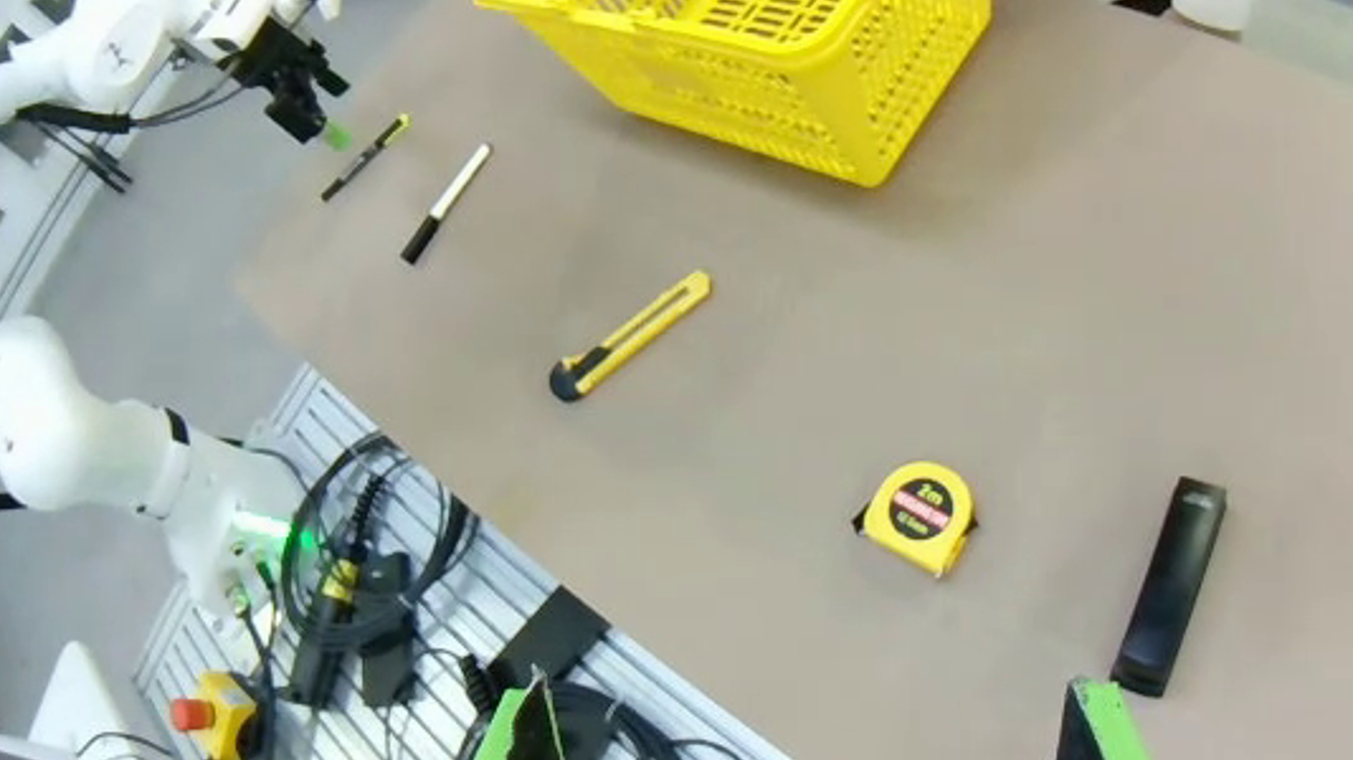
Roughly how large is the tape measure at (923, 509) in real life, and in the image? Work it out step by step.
Actual span ≈ 5.7 cm
Edges: (899, 552), (947, 469)
Apparent span = sqrt((947 - 899)^2 + (552 - 469)^2) = 96 px
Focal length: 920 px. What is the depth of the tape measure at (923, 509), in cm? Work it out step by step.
Depth = focal length * actual span / apparent span = 920 * 5.7 / 96 = 54.6 cm
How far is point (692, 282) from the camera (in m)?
0.671
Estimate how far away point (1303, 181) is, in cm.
55.2
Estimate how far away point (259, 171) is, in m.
2.646
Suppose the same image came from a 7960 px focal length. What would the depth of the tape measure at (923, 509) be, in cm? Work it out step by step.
Depth = focal length * actual span / apparent span = 7960 * 5.7 / 96 = 472.6 cm
